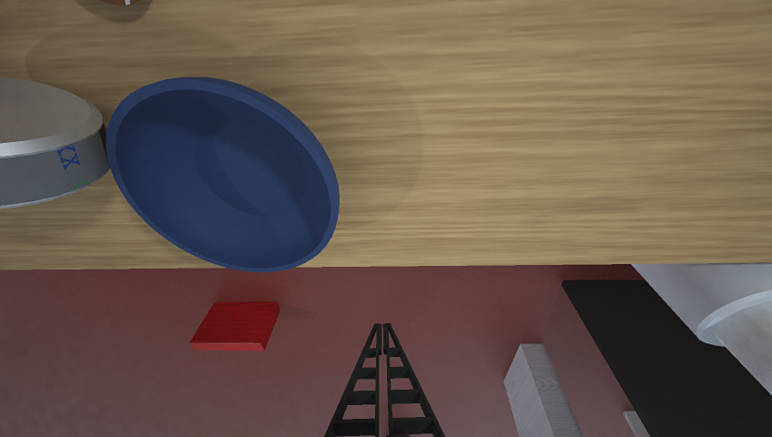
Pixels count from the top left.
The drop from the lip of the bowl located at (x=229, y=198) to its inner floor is 3.3cm.
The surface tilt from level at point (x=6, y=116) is 90°.
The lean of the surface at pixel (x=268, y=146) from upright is 90°.
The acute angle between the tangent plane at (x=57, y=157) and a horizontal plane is 74°.
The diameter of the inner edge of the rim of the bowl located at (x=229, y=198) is 12.2cm.
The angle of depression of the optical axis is 53°.
